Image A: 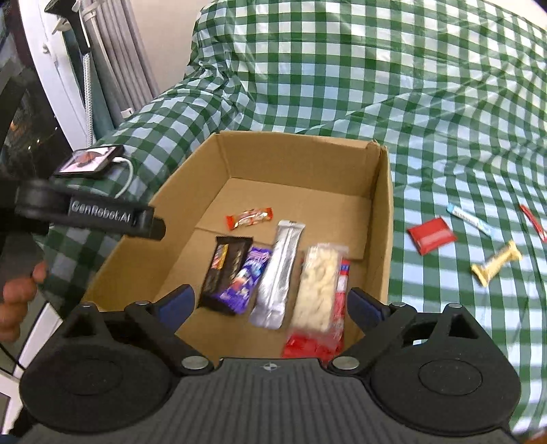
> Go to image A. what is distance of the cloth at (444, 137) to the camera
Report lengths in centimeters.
44.5 cm
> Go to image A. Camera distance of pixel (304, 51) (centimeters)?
50.1 cm
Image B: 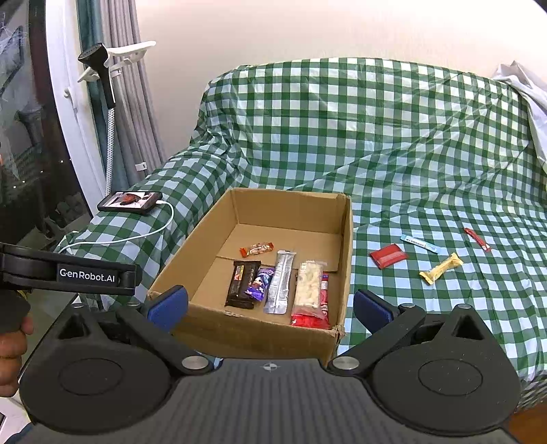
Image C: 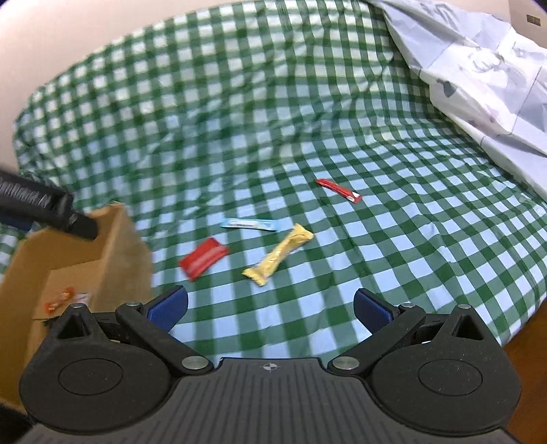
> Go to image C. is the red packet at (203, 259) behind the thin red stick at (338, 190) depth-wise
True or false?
false
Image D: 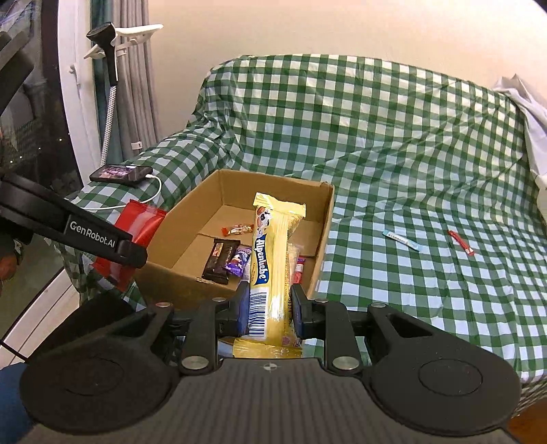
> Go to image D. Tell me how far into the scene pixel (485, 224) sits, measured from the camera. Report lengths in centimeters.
59.6 cm
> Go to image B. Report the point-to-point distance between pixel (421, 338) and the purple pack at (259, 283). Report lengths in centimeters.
35.7 cm
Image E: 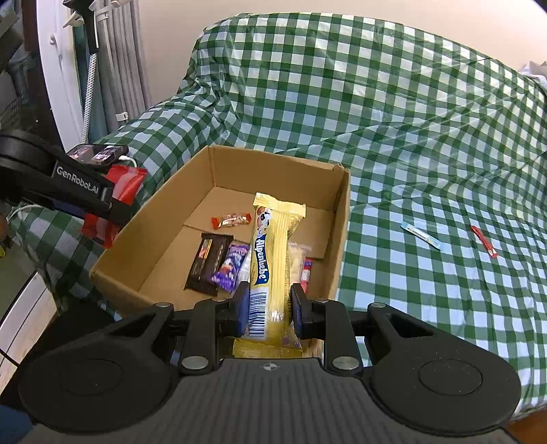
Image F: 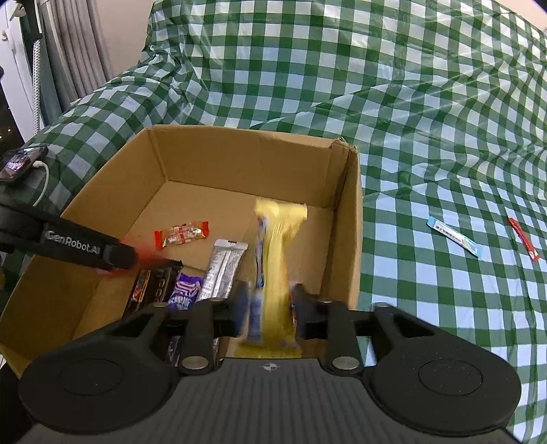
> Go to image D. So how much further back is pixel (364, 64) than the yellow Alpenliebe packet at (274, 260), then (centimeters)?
50.7 cm
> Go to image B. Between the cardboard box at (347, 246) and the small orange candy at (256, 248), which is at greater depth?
the small orange candy
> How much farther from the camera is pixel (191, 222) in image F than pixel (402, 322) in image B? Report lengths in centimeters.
22.9 cm
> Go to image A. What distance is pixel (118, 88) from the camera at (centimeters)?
65.4 cm
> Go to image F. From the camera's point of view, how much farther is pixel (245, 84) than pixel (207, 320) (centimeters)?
41.0 cm
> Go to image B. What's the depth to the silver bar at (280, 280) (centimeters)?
45.7 cm
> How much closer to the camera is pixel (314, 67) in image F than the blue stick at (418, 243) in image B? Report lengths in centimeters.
10.3 cm
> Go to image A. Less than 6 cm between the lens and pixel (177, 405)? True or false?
true
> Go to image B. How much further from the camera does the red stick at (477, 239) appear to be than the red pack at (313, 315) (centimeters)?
13.3 cm
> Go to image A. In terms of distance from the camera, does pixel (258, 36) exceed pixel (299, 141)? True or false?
true
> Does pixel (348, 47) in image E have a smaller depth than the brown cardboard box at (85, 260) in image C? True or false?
false
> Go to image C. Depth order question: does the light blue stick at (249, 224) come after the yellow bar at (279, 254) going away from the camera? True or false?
true
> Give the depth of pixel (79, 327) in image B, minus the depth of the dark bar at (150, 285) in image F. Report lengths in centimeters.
-17.3 cm
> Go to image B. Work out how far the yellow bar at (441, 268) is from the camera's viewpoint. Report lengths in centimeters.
44.1 cm
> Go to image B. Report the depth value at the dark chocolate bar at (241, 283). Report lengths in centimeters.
45.1 cm
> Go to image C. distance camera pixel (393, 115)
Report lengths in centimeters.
63.2 cm
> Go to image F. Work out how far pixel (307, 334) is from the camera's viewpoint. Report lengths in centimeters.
8.9 cm
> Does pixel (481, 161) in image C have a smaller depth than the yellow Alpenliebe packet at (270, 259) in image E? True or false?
false
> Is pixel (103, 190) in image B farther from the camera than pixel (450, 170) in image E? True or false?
true
